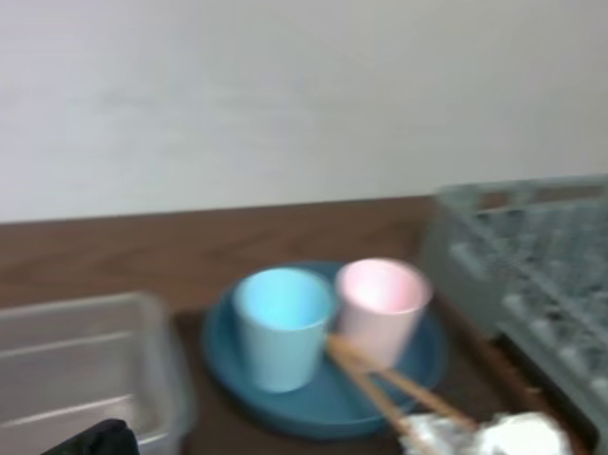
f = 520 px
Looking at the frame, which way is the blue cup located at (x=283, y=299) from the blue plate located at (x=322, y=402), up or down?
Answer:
up
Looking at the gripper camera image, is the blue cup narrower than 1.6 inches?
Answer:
No
